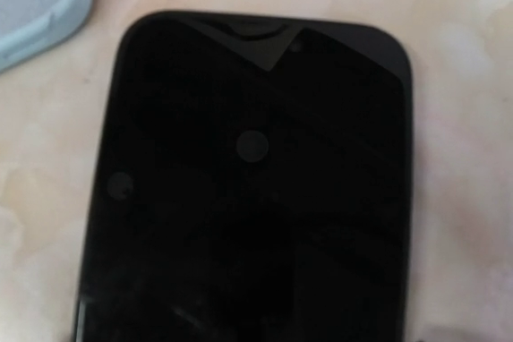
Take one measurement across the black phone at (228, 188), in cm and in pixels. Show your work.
Actual size ≈ 7.3 cm
Endpoints: (95, 180), (410, 199)
Size in the image = sqrt((410 - 95)^2 + (199 - 180)^2) = 316 px
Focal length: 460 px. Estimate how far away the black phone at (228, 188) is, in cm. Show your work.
Distance from the camera = focal length * actual size / size in the image = 460 * 7.3 / 316 = 10.6 cm
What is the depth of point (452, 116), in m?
0.11
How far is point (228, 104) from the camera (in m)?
0.11
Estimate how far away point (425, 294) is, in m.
0.10
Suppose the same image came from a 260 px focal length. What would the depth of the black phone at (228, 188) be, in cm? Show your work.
Distance from the camera = focal length * actual size / size in the image = 260 * 7.3 / 316 = 6.0 cm
